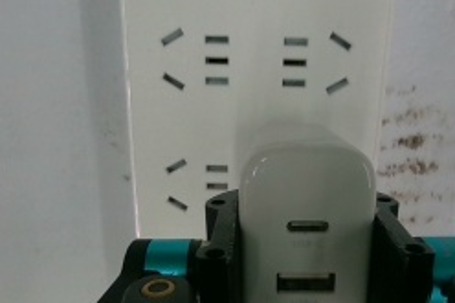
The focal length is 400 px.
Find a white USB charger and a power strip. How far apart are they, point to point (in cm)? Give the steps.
White USB charger: pixel (307, 248), depth ~ 9.3 cm
Power strip: pixel (254, 72), depth ~ 13.0 cm
Difference in the image plane ~ 5.4 cm
Depth difference = 13.0 - 9.3 = 3.7 cm
Straight-line distance = sqrt(difference in the image plane**2 + depth difference**2) = sqrt(5.4**2 + 3.7**2) = 6.5 cm
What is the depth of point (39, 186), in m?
0.172
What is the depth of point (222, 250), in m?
0.081
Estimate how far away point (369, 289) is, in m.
0.099
